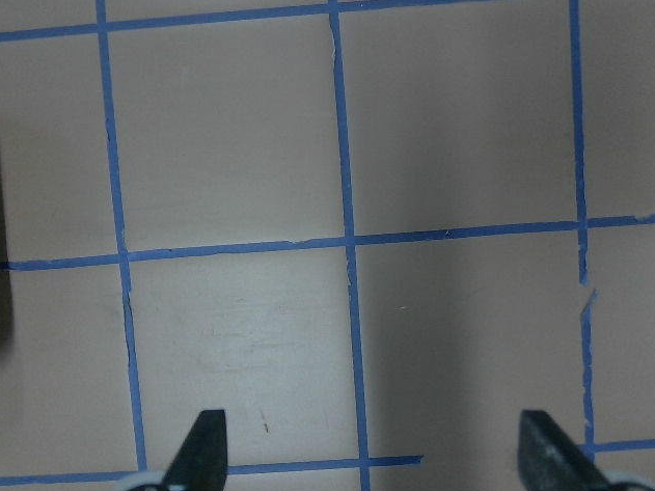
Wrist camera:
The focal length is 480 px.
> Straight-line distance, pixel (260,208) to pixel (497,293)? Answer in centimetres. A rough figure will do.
27 cm
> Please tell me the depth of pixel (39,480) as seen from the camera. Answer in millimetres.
534 mm
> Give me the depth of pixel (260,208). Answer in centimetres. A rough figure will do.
51 cm
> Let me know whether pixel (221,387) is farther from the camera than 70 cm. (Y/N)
N
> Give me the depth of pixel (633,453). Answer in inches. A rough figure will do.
20 in
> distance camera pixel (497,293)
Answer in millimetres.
504 mm
